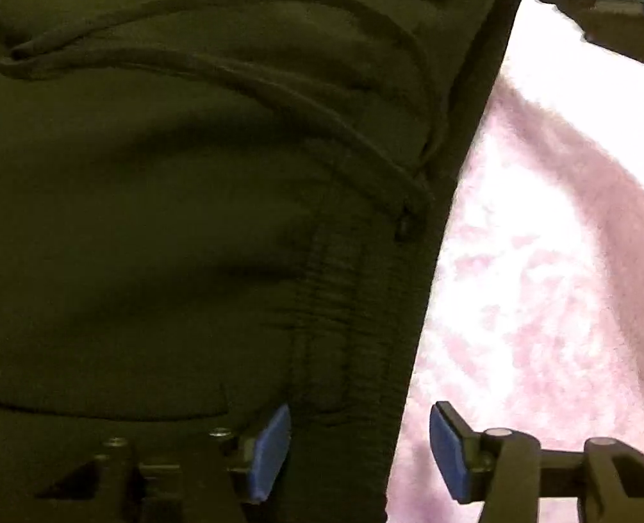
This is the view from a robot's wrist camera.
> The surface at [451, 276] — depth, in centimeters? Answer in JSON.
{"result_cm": 22.0}
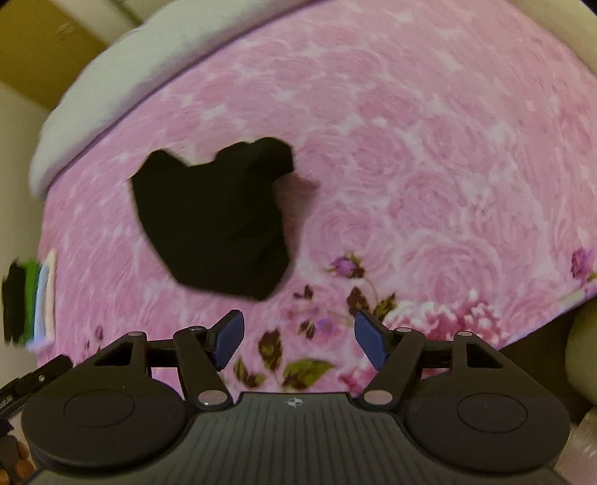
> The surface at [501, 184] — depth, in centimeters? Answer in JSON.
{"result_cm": 33.8}
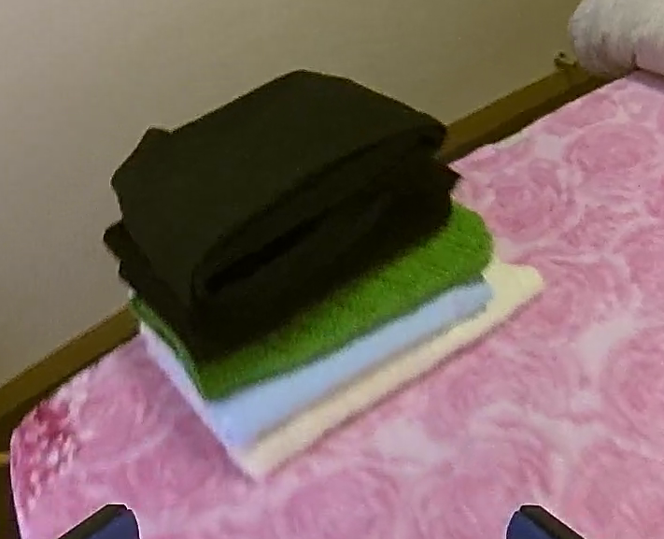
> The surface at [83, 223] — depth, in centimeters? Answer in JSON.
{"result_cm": 148.5}
